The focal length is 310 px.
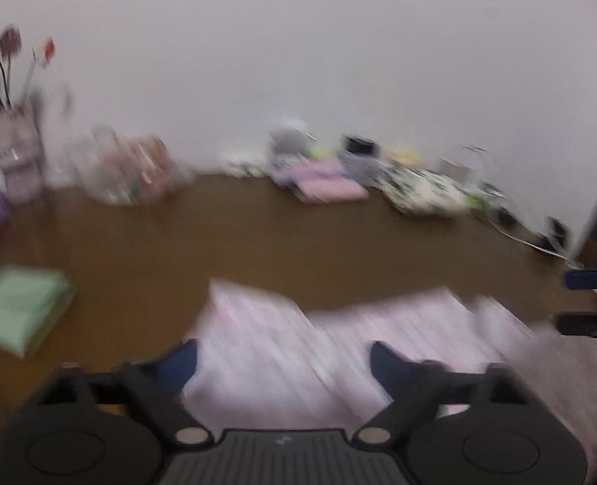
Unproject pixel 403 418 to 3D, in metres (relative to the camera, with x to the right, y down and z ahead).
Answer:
(0.026, 0.042, 0.064)

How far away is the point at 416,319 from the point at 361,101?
1.718 ft

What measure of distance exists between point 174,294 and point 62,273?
17.1cm

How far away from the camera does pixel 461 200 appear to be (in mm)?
522

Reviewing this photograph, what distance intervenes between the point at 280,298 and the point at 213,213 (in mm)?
221

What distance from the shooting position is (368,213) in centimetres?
52.8

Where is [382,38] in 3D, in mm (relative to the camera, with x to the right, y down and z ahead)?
(188, -459, 566)

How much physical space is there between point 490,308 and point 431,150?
52.1cm

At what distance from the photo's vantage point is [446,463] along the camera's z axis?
0.044m

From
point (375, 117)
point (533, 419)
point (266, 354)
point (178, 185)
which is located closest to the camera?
point (533, 419)

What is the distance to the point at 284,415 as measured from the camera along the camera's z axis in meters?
0.195

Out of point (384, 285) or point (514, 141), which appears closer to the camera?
point (384, 285)

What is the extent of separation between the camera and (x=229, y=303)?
294 mm

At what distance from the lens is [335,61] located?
58.8cm

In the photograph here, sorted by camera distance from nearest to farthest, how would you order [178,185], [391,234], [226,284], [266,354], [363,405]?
[363,405], [266,354], [226,284], [391,234], [178,185]

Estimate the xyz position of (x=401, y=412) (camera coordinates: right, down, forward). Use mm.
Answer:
(27, 42, 67)

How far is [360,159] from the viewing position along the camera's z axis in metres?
0.630

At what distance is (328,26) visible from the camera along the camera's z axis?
54.3 cm

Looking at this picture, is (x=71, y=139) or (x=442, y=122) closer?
(x=71, y=139)

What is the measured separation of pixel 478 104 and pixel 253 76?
1.847 ft

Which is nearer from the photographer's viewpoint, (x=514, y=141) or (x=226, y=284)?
(x=226, y=284)

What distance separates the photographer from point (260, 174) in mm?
645

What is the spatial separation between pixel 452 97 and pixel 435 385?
778 millimetres
